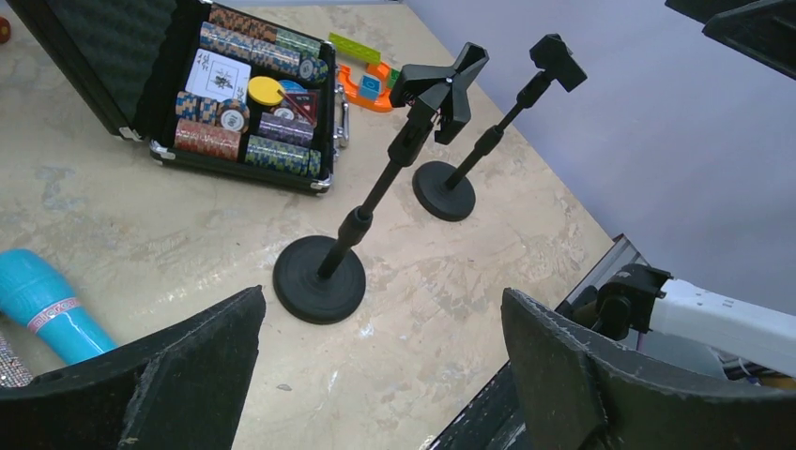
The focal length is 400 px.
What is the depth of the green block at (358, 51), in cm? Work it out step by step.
True span ≈ 9.6 cm
Edge pixels: (328, 39), (380, 60)
Span in pixels = √((380 − 328)² + (60 − 39)²) = 56 px
Depth = focal length × true span / span in pixels = 400 × 9.6 / 56 = 68.6 cm
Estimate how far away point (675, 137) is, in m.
0.688
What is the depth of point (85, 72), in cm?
35.5
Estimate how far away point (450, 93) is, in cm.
24.7
